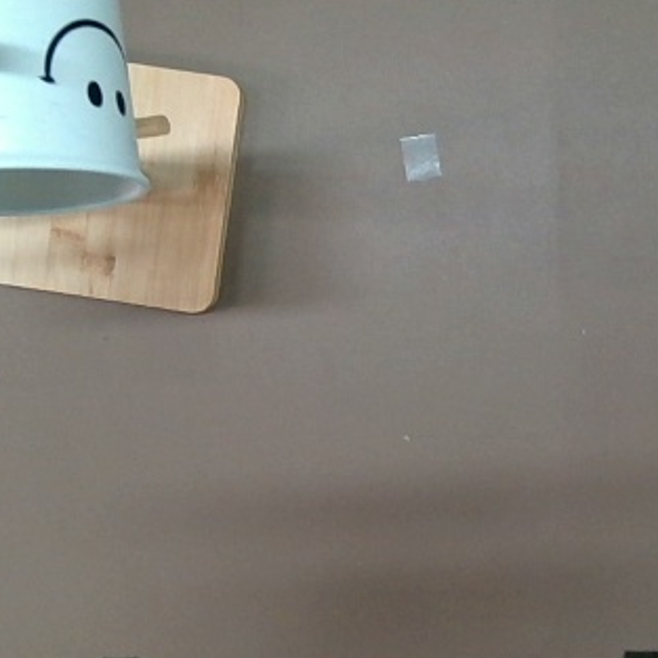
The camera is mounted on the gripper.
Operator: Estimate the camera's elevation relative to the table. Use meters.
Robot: roughly 0.560 m
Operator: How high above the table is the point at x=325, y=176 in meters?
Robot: roughly 0.000 m
